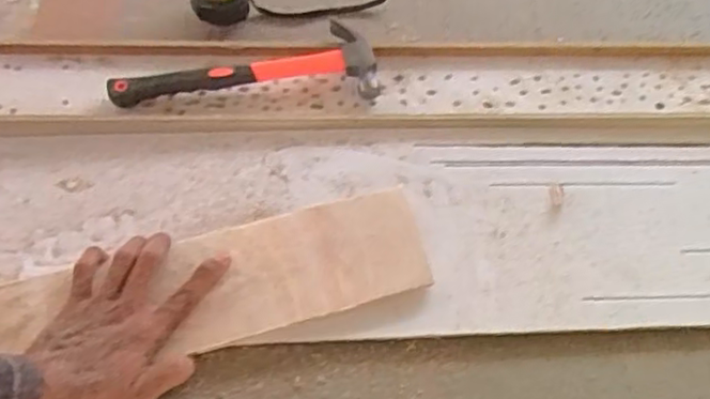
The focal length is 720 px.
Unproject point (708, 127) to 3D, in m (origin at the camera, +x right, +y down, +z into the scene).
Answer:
(0.367, -0.074, 0.711)

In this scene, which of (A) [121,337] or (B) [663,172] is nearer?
(A) [121,337]

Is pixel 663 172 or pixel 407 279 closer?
pixel 407 279

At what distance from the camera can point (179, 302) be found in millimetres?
595

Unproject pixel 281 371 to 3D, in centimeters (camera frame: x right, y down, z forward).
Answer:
(-5.7, 13.8, 59.8)

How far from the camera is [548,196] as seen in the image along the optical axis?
67.0cm

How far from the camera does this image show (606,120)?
71.7 centimetres

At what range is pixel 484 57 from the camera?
2.518ft

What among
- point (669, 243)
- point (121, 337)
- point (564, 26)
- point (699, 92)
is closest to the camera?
point (121, 337)

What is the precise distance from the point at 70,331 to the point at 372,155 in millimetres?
301

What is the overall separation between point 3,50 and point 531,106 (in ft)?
1.814

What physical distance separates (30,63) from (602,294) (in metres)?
0.610

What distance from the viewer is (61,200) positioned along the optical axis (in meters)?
0.686

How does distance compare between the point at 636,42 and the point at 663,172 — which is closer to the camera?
the point at 663,172

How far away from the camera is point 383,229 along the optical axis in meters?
0.637

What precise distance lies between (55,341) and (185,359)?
0.096m

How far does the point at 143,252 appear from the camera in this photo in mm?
608

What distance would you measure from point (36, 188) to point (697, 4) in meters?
0.746

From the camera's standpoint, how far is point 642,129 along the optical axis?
0.711 meters

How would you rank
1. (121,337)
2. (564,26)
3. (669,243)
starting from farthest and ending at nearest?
(564,26) > (669,243) > (121,337)

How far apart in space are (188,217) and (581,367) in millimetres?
367

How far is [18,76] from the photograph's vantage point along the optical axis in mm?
758

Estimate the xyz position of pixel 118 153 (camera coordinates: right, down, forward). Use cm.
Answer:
(-22.5, -4.5, 71.3)
